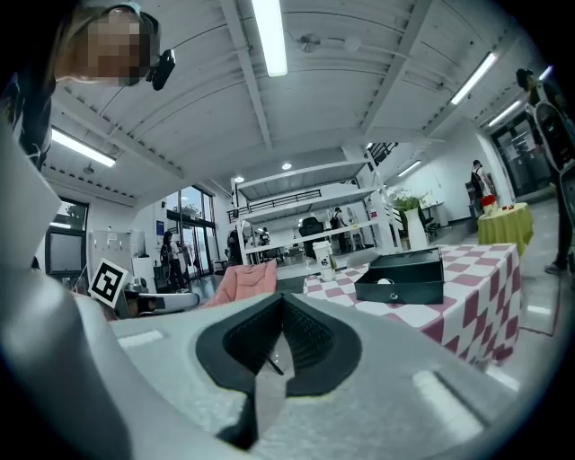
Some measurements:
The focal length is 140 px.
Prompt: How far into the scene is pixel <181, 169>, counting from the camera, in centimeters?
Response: 236.0 centimeters

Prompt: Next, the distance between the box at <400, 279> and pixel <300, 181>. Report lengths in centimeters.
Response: 189.5 centimeters

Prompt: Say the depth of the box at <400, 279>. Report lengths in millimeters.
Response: 351 millimeters

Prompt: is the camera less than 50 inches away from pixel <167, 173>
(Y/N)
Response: N

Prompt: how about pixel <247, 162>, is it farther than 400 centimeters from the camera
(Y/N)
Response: N

